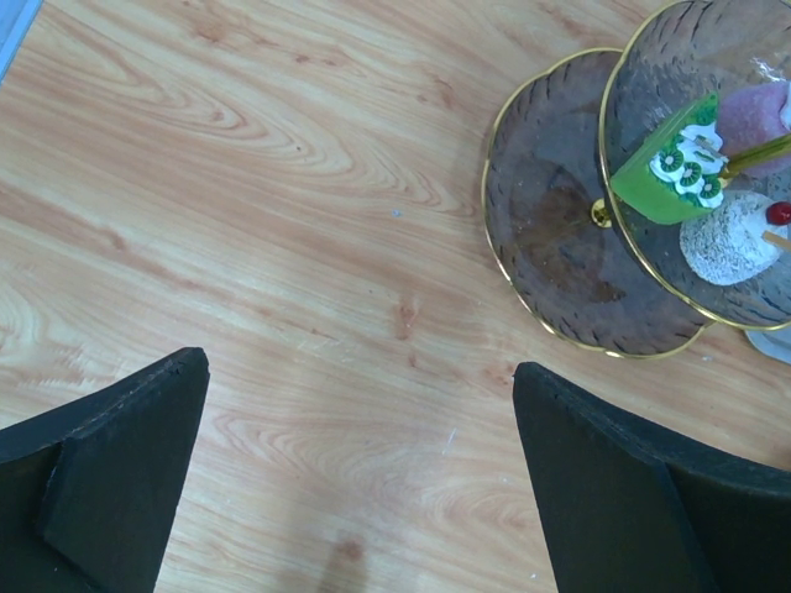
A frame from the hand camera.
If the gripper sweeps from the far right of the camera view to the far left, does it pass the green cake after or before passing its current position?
before

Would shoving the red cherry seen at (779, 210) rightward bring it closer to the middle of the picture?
no

